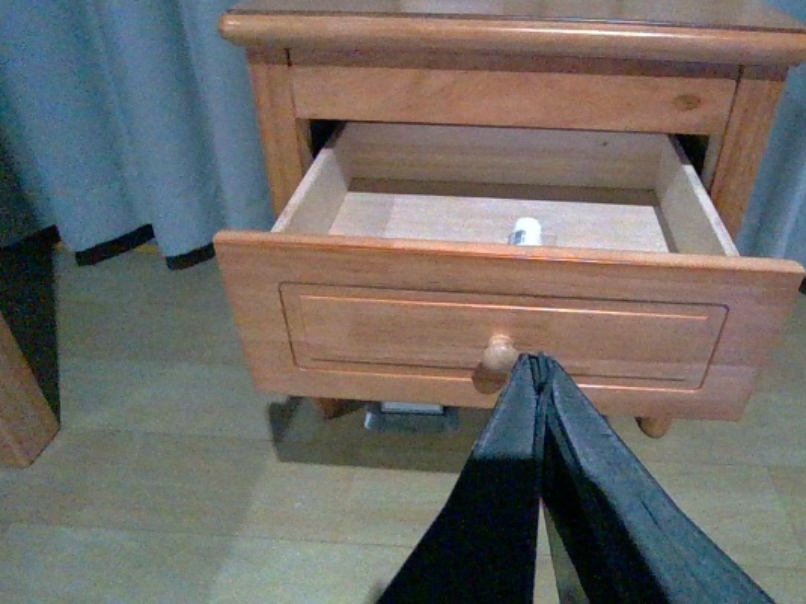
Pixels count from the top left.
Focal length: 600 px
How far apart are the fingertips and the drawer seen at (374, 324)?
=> 31.1 cm
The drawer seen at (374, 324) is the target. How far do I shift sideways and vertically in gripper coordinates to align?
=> left: 7.7 cm, down: 17.4 cm
